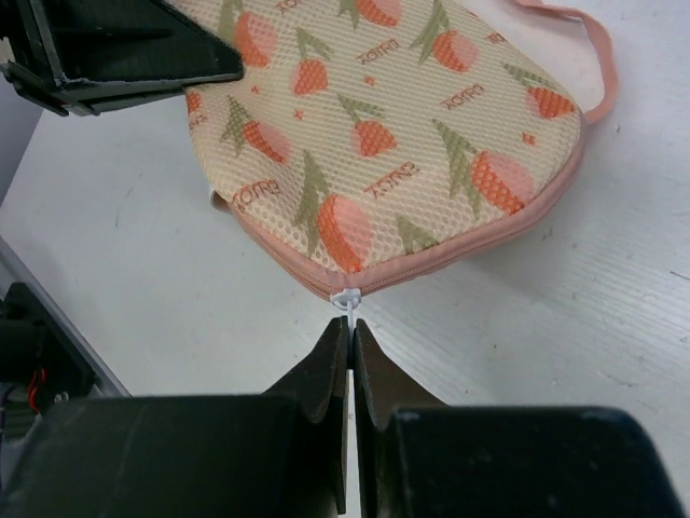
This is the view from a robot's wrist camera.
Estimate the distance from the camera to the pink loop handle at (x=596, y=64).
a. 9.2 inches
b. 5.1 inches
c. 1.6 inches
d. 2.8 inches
a.
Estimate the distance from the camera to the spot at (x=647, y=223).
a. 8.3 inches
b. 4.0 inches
a.
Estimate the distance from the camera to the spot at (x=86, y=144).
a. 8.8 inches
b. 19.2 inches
b.
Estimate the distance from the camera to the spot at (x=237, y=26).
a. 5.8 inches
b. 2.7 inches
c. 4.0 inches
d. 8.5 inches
d.
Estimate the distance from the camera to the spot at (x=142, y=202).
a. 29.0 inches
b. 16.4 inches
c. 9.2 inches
b.
